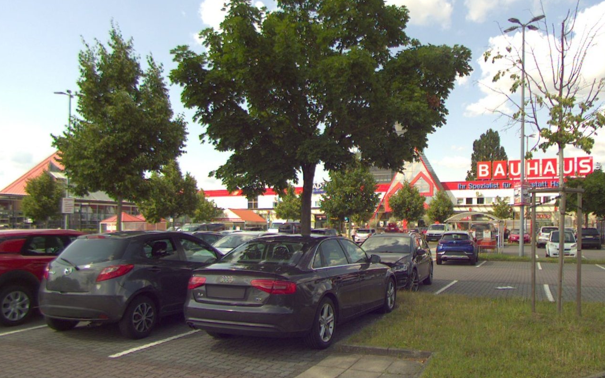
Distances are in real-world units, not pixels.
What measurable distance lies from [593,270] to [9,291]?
17891mm

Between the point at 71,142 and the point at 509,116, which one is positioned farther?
the point at 71,142

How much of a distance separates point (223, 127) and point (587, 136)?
6.18m

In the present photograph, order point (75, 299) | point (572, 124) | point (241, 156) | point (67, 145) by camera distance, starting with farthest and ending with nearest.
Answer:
1. point (67, 145)
2. point (241, 156)
3. point (572, 124)
4. point (75, 299)

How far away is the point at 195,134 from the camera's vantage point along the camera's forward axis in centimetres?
947

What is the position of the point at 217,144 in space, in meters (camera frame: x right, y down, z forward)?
(-1.69, -0.84, 9.57)

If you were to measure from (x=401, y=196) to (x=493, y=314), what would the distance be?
3660cm

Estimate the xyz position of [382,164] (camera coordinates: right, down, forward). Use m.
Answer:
(1.83, -0.54, 10.68)

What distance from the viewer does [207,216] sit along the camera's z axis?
55.0 metres

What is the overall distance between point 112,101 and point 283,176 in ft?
16.5

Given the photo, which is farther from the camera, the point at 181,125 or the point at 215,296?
the point at 181,125

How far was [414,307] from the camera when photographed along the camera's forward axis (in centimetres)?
791

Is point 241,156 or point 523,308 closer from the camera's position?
point 523,308

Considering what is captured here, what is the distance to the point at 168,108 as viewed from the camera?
45.3 feet

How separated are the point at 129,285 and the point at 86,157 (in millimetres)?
6918

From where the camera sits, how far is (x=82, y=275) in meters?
6.43

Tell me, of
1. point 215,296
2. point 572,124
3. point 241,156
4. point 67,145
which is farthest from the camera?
point 67,145

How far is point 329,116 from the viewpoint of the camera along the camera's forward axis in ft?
34.1

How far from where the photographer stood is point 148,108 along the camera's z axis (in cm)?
1273

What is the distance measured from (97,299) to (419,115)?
596 centimetres

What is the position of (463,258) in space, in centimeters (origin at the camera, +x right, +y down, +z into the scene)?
(822, 342, 2320)

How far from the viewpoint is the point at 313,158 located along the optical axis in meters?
8.83

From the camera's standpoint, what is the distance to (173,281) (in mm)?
5758
